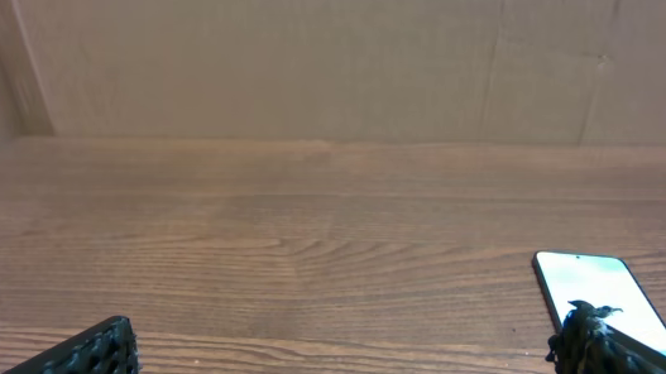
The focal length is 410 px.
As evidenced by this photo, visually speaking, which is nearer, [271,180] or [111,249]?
[111,249]

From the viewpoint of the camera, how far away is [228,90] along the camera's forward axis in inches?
23.57

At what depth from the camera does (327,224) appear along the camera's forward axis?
0.430 m

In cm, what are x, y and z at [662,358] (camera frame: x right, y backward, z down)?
(5.7, -7.0, 3.0)

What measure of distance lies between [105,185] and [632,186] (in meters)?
0.645

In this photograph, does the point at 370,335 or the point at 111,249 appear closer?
the point at 370,335

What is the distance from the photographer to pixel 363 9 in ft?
1.757

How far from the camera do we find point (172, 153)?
592 mm

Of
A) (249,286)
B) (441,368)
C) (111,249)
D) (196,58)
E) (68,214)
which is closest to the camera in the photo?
(441,368)

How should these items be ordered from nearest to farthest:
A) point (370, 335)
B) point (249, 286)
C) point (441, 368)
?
1. point (441, 368)
2. point (370, 335)
3. point (249, 286)

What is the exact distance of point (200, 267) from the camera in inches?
14.73

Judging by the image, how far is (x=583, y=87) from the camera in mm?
561

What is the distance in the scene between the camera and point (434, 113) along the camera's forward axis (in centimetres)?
59.3

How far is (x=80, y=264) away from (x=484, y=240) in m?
0.384

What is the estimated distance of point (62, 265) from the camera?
37.8 cm

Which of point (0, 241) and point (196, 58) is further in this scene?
point (196, 58)

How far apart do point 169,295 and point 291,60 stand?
36.0cm

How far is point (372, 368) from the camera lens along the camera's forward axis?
0.279 m

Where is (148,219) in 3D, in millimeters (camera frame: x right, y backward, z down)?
(-199, -443, 35)

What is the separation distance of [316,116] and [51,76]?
0.397 meters

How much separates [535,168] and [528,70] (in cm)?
13.7

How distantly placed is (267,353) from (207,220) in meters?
0.192

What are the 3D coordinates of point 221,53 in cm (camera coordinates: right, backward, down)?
(-15.5, -57.4, -18.5)
